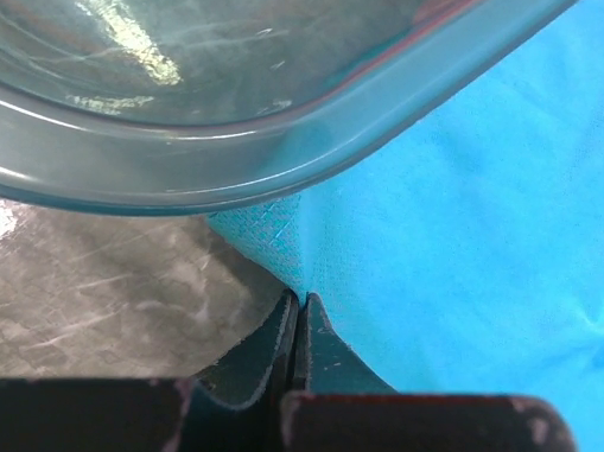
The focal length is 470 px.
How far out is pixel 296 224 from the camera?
0.166m

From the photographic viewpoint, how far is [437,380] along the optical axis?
0.213 meters

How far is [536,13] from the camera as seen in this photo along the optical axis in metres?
0.106

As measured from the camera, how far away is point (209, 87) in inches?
6.08

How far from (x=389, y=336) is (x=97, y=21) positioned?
15.7 cm

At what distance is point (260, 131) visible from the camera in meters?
0.089

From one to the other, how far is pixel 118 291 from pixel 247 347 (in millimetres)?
75

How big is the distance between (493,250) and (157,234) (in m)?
0.149

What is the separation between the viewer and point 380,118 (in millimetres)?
97

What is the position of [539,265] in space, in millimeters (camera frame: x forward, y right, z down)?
(226, 119, 20)

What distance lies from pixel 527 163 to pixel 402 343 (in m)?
0.102

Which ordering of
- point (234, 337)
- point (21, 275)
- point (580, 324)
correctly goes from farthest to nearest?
point (580, 324) → point (234, 337) → point (21, 275)

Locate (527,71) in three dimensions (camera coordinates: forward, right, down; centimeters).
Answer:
(20.5, 10.1, -6.9)

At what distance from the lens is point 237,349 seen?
96 millimetres

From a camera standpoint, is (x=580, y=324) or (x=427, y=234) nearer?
(x=427, y=234)

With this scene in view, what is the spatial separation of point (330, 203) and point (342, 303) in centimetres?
4.1

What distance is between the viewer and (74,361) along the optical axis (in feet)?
0.496

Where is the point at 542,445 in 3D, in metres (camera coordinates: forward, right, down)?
(0.030, 0.016, 0.015)

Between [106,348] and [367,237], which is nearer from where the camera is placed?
[106,348]

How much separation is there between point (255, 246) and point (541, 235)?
149 millimetres

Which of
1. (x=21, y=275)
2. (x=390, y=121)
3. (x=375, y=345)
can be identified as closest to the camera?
(x=390, y=121)

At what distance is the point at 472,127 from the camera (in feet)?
0.648

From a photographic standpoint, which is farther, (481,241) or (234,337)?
(481,241)
